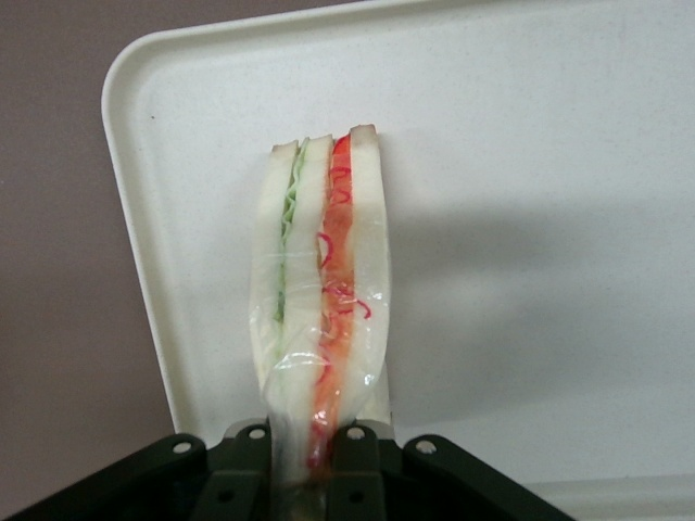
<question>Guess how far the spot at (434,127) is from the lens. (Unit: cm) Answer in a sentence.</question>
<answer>Along the camera's viewing axis, the spot at (434,127) is 19.3cm out.</answer>
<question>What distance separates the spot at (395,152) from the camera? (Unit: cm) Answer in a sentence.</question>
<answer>The depth of the spot at (395,152) is 19.6cm.</answer>
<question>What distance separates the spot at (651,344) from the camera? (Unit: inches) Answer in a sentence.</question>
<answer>From the lens, the spot at (651,344) is about 8.3in away.</answer>
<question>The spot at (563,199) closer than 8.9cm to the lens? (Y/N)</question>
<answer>N</answer>
